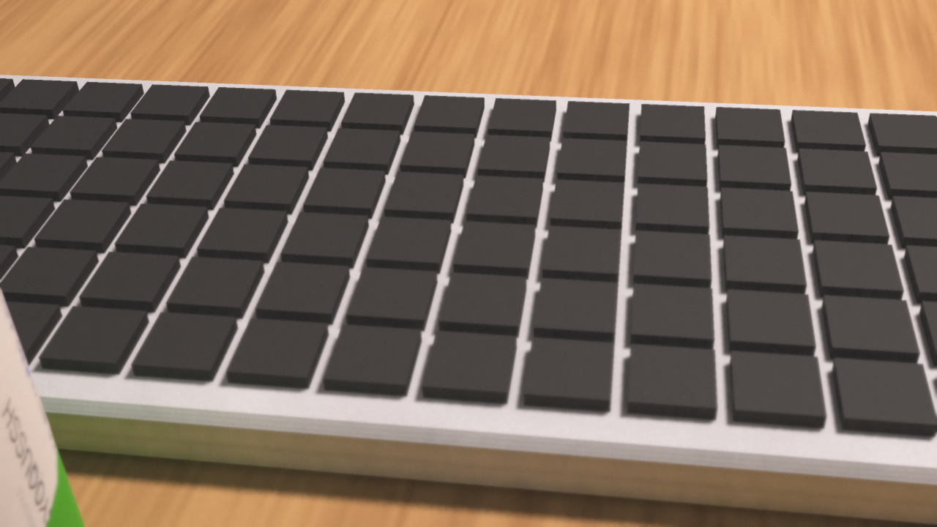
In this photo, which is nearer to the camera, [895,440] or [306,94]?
[895,440]

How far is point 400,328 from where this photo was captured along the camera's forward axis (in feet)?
0.748

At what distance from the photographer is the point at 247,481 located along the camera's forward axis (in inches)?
8.49

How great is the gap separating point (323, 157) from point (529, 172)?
53 mm

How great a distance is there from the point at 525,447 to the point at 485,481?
0.039ft

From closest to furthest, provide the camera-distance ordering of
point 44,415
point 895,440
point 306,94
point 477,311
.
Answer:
point 44,415, point 895,440, point 477,311, point 306,94

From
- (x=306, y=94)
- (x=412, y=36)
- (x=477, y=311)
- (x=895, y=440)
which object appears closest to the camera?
(x=895, y=440)

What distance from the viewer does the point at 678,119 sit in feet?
0.937

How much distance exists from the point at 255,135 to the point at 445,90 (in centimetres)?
6.9

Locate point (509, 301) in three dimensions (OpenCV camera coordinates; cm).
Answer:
(0.8, 0.8, 23.0)

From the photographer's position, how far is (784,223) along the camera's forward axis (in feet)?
0.814

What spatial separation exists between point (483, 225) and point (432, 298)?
0.026m

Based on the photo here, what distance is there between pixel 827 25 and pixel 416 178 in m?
0.169

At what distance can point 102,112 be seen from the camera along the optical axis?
29.9 centimetres

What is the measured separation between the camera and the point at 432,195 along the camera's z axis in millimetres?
262

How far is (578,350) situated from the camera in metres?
0.217

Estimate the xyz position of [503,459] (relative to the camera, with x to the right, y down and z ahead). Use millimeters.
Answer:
(6, 36, 205)

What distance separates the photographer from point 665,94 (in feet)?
1.088

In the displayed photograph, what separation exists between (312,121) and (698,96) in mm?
114

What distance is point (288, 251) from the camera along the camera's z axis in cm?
24.6

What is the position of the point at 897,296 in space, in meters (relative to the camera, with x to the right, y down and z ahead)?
(0.087, 0.007, 0.229)

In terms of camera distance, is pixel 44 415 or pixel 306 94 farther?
pixel 306 94

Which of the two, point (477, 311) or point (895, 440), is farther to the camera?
point (477, 311)
